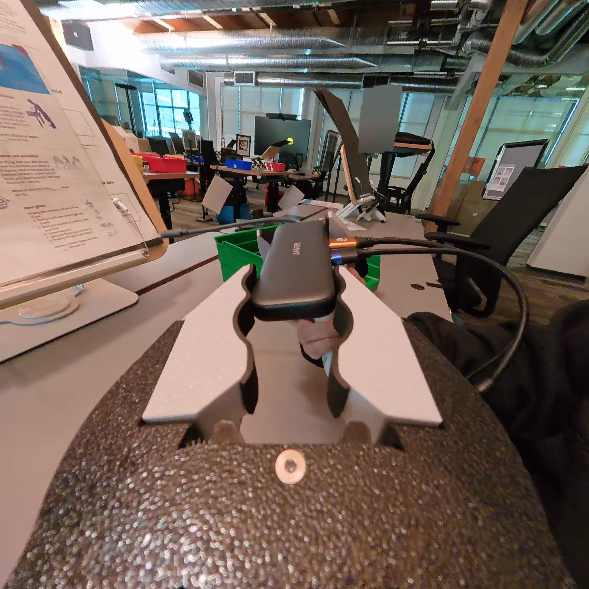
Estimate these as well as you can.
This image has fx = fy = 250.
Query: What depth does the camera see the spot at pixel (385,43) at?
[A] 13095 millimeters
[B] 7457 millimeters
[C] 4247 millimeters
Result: [C]
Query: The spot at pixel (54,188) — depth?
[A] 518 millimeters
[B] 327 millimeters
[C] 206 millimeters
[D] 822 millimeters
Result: [B]
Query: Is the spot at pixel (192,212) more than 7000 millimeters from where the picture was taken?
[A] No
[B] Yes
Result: [A]
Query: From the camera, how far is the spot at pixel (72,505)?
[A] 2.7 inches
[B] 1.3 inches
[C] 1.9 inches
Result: [C]
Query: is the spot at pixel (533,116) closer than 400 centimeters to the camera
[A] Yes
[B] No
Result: [B]
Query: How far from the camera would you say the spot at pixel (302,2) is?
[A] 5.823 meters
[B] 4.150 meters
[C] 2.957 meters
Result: [C]
